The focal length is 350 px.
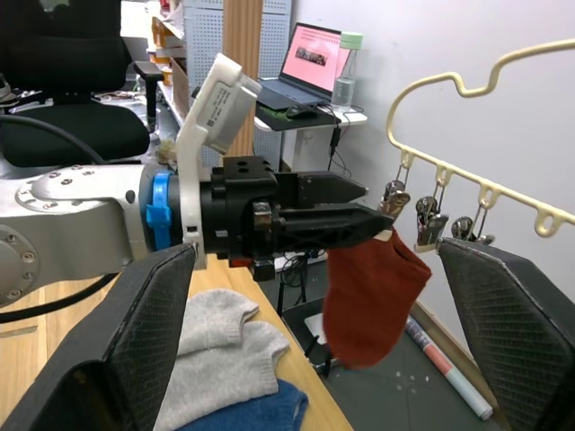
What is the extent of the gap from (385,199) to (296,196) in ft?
0.225

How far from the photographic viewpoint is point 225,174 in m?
0.195

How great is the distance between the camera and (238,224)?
19.3 cm

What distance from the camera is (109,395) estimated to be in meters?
0.061

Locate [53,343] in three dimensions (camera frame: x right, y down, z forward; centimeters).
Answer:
(-25.1, 13.9, 36.7)

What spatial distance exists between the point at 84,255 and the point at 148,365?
0.141 meters

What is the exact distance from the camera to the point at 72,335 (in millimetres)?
63

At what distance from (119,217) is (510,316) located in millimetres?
180

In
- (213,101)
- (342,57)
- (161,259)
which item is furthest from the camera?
(342,57)

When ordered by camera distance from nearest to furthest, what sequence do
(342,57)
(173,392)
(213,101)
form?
(213,101) → (173,392) → (342,57)

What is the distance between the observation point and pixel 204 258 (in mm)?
196

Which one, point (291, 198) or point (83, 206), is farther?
point (291, 198)

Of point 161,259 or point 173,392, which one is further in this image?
point 173,392

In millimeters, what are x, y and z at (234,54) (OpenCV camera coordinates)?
(-73, -212, 466)

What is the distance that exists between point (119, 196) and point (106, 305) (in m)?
0.126

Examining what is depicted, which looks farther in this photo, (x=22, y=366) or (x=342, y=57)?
(x=342, y=57)

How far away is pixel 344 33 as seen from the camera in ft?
3.918

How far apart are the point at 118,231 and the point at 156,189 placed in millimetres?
31

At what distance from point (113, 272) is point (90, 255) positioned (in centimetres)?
1.8

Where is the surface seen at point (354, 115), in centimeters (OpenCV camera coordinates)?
(22.7, -33.9, 122.3)

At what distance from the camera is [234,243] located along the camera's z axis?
19.7 centimetres

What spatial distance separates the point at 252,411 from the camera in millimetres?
325

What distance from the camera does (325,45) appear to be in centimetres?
132.0
